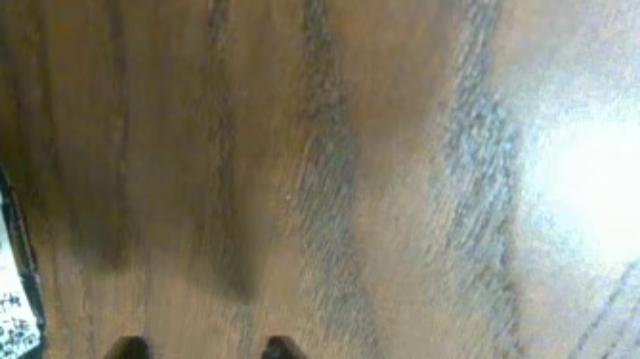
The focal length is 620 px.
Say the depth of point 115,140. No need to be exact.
roughly 0.09 meters
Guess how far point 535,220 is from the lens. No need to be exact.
roughly 0.09 meters
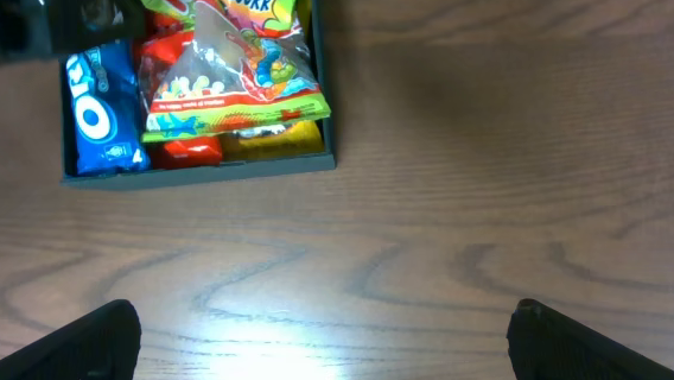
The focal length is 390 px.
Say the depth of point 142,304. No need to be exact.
roughly 0.34 meters
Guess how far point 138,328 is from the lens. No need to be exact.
roughly 0.09 meters
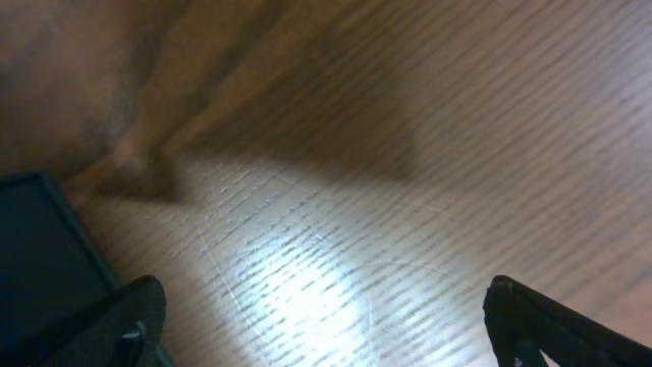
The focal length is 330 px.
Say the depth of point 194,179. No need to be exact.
roughly 0.12 meters
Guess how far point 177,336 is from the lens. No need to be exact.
roughly 0.14 meters
